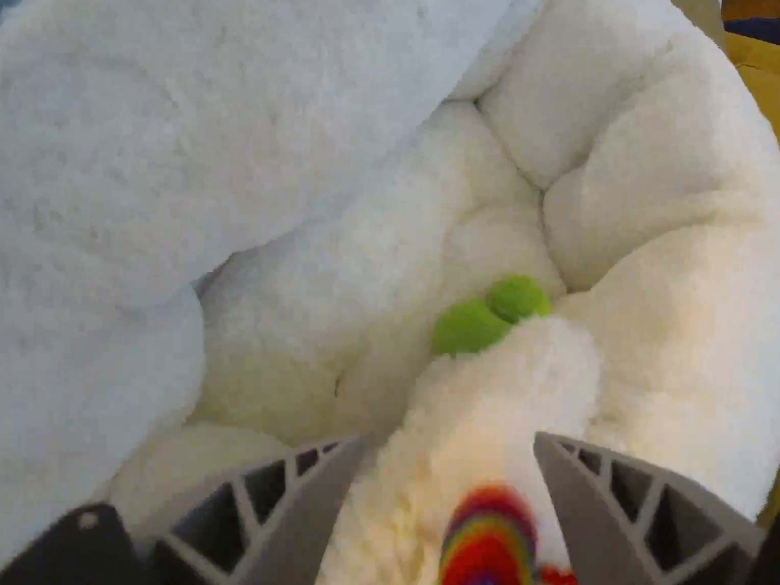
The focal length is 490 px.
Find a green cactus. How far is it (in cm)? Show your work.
Position in the image: (492, 321)
Endpoints: (432, 346), (541, 289)
Size in pixels = √((541 - 432)² + (346 - 289)²) = 123 px
True size ≈ 7.2 cm
Depth = focal length · true size / size in pixels = 490 · 7.2 / 123 = 28.7 cm
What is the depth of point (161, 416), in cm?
19.1
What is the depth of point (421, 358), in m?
0.30
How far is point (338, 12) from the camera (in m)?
0.14
